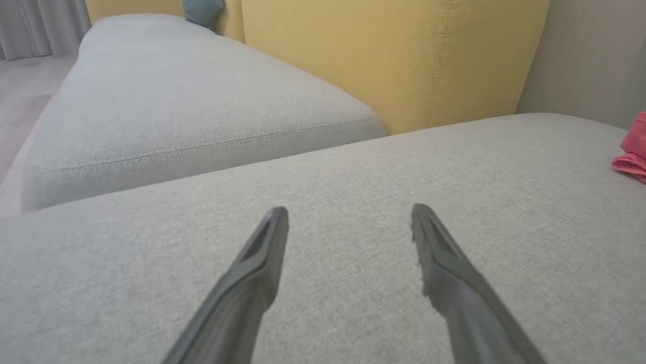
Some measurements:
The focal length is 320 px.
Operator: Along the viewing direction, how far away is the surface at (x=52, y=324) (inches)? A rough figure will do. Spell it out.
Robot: six inches
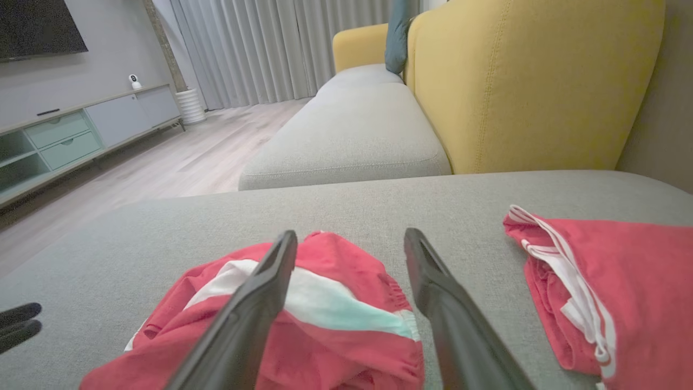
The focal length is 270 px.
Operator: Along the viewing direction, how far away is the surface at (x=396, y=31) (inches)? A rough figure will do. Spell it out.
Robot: sixty-two inches
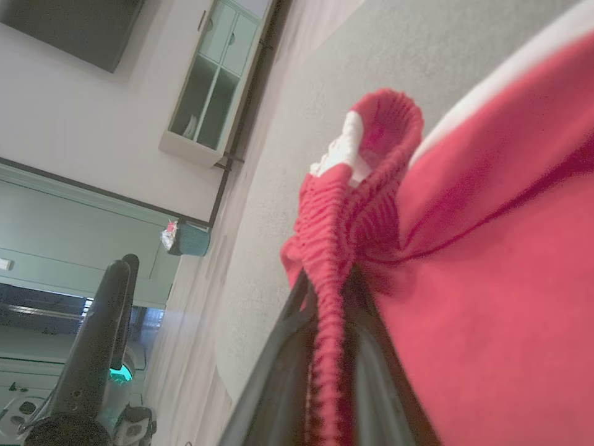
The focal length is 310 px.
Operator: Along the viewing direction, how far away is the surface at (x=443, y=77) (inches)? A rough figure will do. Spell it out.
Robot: six inches
